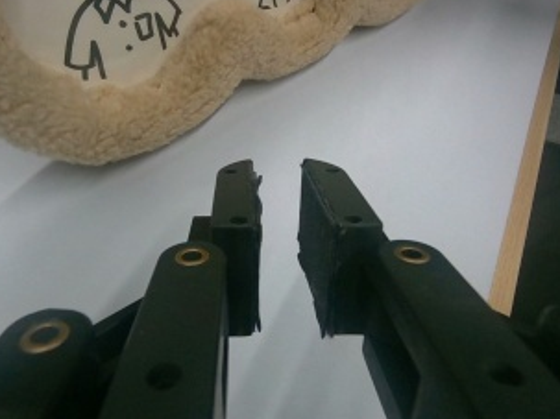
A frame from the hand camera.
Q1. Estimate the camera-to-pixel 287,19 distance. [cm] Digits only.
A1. 20.1

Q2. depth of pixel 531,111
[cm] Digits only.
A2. 25.2

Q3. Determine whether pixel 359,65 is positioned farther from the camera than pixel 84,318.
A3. Yes

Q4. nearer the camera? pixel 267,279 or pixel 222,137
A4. pixel 267,279

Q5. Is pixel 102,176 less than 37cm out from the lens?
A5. Yes

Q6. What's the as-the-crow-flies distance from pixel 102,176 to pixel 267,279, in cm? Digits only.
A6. 8.1

